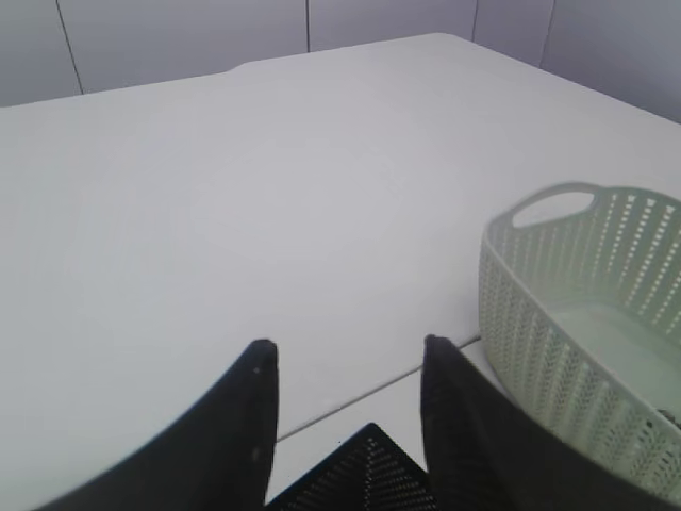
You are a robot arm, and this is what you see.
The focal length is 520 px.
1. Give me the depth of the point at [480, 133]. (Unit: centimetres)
62.2 cm
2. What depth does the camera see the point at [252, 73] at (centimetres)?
76.4 cm
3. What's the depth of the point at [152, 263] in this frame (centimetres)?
41.5 cm
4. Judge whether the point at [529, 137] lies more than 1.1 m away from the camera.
No
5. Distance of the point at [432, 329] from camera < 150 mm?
No
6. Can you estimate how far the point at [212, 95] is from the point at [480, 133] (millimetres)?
349 mm
